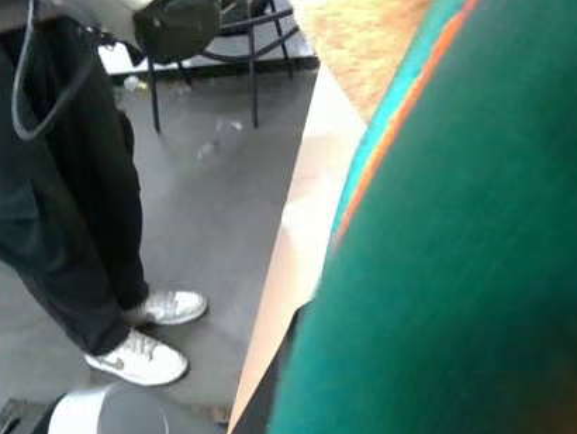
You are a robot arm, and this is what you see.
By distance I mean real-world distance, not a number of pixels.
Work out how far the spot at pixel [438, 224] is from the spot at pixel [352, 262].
1.1 centimeters

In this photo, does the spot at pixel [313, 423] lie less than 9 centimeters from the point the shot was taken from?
yes

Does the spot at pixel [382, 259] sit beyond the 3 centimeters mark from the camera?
yes

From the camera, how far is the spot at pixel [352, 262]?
6.2 centimeters

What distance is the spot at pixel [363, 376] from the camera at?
5.9 centimeters

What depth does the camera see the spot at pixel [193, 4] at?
34.8 centimeters

